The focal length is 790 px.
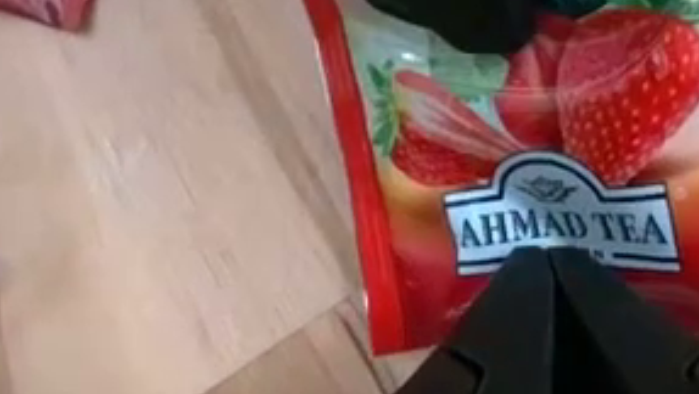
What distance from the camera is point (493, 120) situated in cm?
10.1

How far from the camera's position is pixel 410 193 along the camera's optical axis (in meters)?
0.109

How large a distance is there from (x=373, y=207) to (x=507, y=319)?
0.118 feet

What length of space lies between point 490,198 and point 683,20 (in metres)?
0.033

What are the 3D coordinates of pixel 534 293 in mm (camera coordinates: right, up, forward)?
(21, -11, 88)

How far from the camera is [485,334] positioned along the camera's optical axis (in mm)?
77

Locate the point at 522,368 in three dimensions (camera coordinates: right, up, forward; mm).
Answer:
(15, -15, 69)

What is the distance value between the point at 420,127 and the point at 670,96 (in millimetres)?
33

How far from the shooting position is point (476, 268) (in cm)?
10.6

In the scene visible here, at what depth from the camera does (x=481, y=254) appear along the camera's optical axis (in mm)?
106

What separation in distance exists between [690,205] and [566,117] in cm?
1.9

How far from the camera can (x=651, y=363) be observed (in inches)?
2.70

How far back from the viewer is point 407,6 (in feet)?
0.314

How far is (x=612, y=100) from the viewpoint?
93mm

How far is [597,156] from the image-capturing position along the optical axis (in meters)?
0.095

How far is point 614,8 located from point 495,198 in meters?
0.029

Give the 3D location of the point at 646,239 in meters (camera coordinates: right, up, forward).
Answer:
(0.037, -0.005, 0.095)
